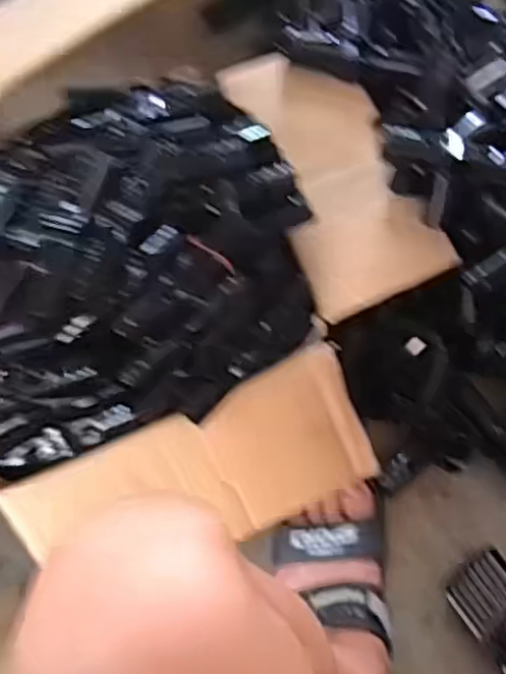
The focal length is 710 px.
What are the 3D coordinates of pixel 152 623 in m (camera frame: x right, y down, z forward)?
(-0.041, 0.120, 0.325)

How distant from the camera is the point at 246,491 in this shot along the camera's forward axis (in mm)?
659

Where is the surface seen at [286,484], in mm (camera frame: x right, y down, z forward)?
(34, 134, 677)

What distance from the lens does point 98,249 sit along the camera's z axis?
1.821 feet

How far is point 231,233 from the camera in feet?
1.88

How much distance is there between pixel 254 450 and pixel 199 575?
314 millimetres

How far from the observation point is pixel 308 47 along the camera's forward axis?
2.171ft

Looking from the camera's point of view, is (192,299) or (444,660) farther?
(444,660)

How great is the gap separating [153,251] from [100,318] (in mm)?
67

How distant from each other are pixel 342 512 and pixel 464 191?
32.5cm

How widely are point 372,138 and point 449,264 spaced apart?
5.44 inches

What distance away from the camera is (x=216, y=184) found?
0.57 meters

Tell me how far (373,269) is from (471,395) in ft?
0.57

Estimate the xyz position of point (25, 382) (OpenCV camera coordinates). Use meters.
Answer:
(-0.174, 0.033, 0.592)

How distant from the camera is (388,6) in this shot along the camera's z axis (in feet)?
2.32

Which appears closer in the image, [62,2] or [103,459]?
[103,459]

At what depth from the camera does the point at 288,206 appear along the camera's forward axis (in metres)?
0.59

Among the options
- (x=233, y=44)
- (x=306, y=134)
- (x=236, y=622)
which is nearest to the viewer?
(x=236, y=622)

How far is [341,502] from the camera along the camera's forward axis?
70.0cm

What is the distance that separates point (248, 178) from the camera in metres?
0.58

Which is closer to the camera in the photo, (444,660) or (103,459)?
(103,459)

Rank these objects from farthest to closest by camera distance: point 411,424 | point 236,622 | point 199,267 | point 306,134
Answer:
point 411,424, point 306,134, point 199,267, point 236,622

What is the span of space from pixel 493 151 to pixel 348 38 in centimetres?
18.6
